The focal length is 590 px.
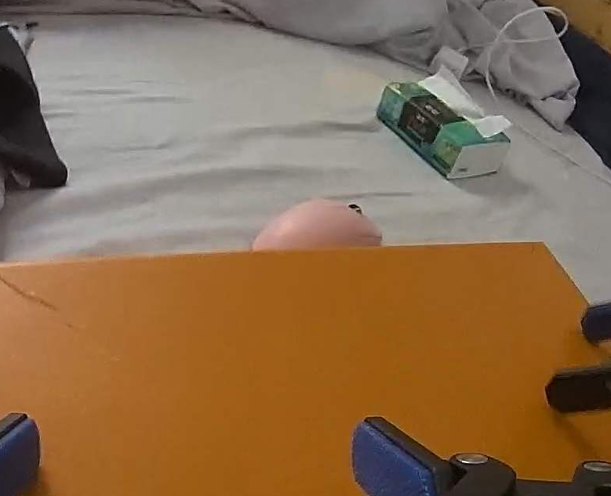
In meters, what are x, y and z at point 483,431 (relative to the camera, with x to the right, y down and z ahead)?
(0.064, 0.062, 0.193)

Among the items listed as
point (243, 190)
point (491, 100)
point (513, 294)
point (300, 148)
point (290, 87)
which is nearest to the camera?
point (513, 294)

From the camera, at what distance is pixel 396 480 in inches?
4.72

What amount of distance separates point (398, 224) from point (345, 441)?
1.160ft

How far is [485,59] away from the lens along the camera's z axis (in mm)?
945

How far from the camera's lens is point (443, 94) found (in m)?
0.666

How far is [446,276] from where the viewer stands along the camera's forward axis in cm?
25.0

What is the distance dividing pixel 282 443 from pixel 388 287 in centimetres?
8.9

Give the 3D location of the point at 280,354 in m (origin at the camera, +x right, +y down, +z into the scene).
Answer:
(-0.008, 0.035, 0.191)

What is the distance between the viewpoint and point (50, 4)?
68.5cm

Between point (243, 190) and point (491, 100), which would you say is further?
point (491, 100)

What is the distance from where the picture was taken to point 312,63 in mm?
765

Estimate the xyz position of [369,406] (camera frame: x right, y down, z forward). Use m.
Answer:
(0.022, 0.051, 0.186)

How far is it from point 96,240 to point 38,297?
215 millimetres

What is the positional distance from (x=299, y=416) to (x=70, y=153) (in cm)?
35.9

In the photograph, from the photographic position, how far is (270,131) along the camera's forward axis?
57.1cm

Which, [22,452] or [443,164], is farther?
[443,164]

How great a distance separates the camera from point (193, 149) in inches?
19.85

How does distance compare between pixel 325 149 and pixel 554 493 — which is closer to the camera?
pixel 554 493

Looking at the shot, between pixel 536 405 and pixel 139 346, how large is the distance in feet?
0.488

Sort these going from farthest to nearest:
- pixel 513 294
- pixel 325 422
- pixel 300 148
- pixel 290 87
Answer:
pixel 290 87, pixel 300 148, pixel 513 294, pixel 325 422

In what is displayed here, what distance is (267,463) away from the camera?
0.520 ft

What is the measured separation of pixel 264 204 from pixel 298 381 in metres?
0.296
